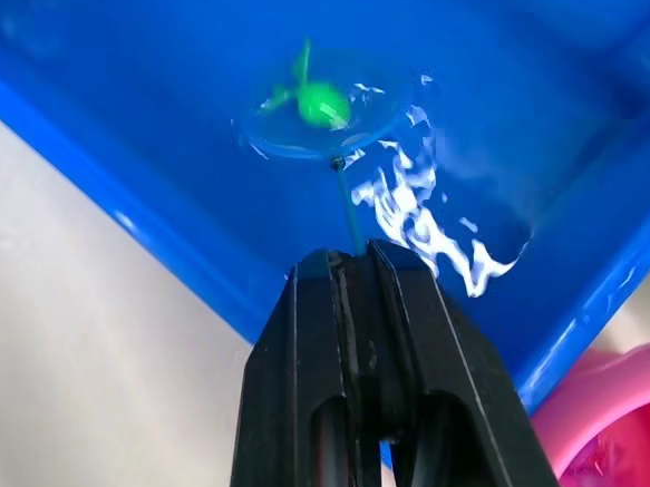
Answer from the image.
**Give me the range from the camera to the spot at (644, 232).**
11.8 cm

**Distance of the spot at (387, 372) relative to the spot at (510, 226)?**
13.3 cm

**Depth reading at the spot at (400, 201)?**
17.2 cm

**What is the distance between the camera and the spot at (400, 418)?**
6.0 cm

